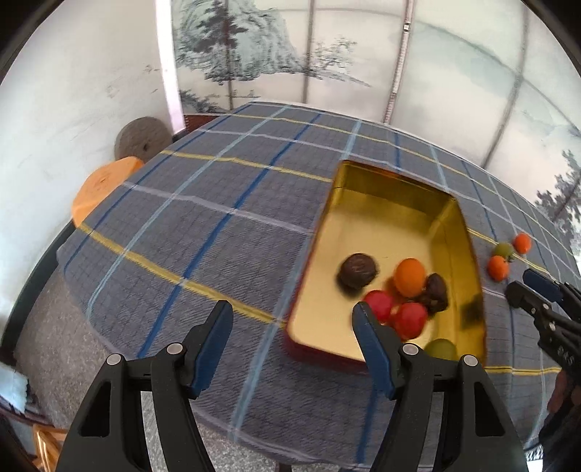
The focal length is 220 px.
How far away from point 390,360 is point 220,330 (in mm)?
72

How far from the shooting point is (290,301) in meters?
0.200

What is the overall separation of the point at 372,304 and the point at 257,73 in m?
1.322

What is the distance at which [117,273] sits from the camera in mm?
203

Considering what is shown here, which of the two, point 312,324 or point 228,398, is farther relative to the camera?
point 312,324

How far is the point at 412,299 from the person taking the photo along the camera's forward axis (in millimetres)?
199

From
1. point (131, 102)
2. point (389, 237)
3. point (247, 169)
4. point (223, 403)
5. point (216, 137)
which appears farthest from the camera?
point (131, 102)

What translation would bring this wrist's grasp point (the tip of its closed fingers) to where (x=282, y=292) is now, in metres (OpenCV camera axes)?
(-0.008, 0.009, 0.075)

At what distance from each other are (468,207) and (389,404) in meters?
0.365

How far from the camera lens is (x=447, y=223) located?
0.847 ft

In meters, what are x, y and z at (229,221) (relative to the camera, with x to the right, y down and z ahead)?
(-0.074, -0.029, 0.259)

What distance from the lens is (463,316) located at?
0.172m

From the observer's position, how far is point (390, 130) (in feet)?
1.621

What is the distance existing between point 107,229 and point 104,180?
0.584m

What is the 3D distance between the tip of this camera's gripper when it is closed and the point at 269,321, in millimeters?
68

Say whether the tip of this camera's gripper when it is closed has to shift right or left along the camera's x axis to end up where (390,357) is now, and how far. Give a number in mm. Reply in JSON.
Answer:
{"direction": "right", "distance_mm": 37}

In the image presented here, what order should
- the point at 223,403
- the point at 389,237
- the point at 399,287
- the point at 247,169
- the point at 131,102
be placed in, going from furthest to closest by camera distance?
1. the point at 131,102
2. the point at 247,169
3. the point at 389,237
4. the point at 399,287
5. the point at 223,403

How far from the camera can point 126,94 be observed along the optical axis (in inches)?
35.71

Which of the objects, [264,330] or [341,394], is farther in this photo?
[264,330]

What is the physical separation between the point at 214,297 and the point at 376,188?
24.5 cm

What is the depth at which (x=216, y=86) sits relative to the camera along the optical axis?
3.637 ft

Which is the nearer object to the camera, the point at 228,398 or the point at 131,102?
the point at 228,398

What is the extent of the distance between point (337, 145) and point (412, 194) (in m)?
0.192

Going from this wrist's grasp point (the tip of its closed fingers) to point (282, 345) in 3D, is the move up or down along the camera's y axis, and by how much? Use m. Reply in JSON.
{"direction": "down", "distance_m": 0.049}

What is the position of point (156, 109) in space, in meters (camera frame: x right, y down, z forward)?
(-0.981, -0.996, 1.187)

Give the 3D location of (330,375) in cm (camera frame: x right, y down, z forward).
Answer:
(3.2, 10.5, 15.8)

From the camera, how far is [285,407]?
0.140 meters
